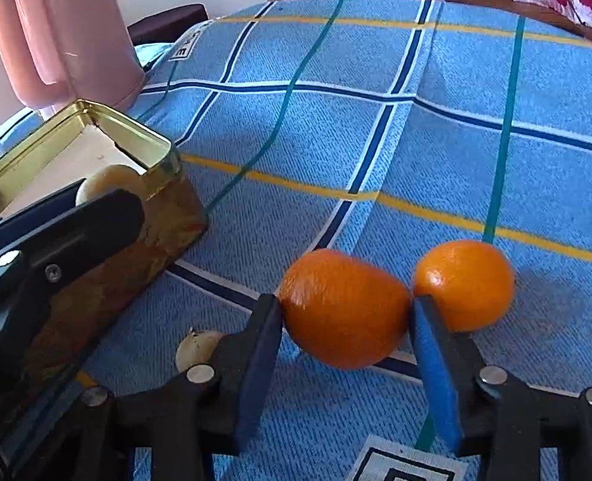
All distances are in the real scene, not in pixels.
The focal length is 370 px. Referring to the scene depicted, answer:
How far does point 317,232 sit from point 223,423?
128 mm

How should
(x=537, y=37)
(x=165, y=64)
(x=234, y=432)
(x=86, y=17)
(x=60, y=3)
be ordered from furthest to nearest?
(x=165, y=64), (x=86, y=17), (x=60, y=3), (x=537, y=37), (x=234, y=432)

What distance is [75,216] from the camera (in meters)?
0.092

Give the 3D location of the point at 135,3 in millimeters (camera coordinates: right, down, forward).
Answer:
(-1098, -1471, 1846)

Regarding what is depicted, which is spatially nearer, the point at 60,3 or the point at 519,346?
the point at 519,346

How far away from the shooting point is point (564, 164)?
16.6cm

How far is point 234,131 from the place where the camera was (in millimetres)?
265

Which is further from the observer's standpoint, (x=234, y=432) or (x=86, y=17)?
(x=86, y=17)

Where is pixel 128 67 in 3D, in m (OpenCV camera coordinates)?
(-0.194, -0.185, 0.348)

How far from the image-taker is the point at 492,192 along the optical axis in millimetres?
172

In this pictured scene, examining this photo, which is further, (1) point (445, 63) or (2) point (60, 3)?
(2) point (60, 3)

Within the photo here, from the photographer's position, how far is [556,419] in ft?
0.188

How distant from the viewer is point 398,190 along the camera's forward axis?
0.185 m

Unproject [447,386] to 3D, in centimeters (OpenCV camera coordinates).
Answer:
(3.3, 3.4, 7.3)

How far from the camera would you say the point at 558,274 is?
0.138m

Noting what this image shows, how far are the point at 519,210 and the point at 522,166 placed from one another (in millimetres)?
33

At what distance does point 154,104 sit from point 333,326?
310mm

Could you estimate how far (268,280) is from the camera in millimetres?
173

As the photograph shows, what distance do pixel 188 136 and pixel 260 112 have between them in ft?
0.201

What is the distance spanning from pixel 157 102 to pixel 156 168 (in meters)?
0.210

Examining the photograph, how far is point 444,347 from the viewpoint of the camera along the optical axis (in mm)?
84

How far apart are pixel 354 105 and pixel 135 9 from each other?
2417 mm

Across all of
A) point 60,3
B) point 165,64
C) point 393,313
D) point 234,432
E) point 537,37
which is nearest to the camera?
point 234,432
